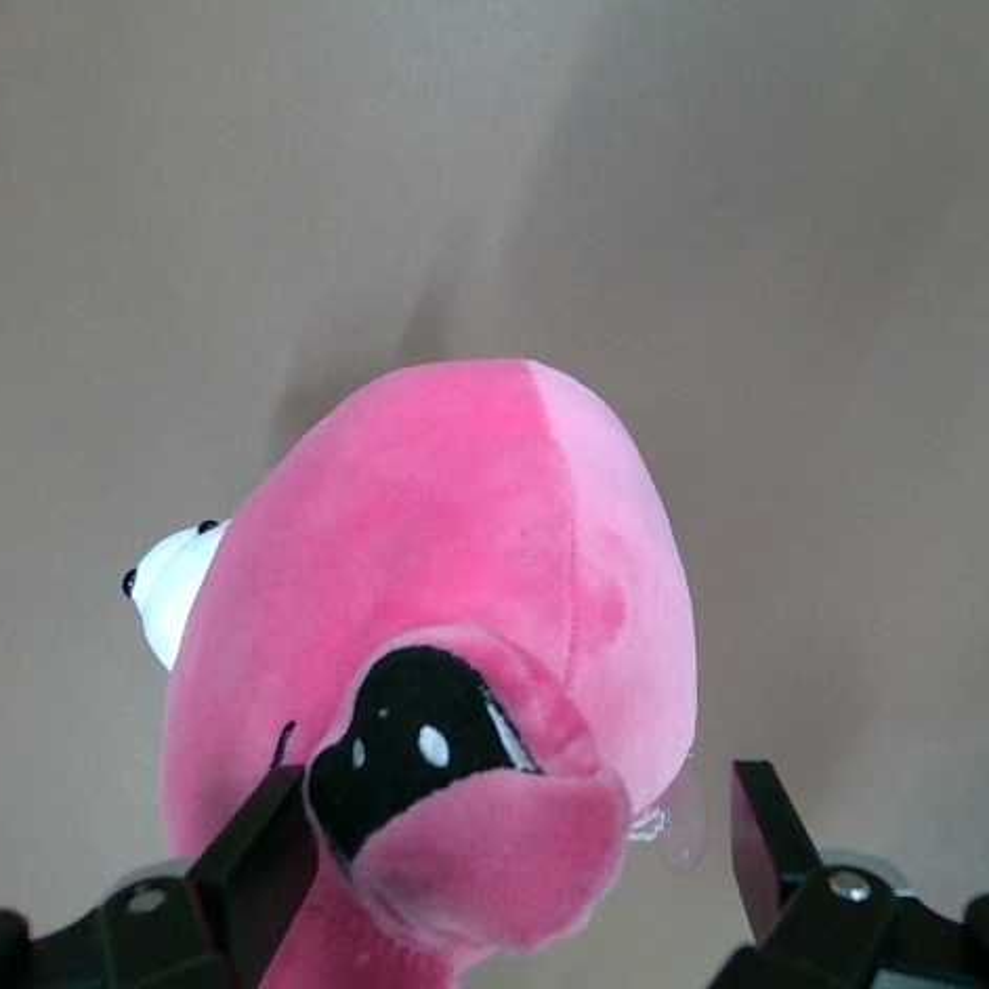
fingertip-to-pink toy @ (442, 612) displacement (mm): left by 13, up by 40 and back by 16
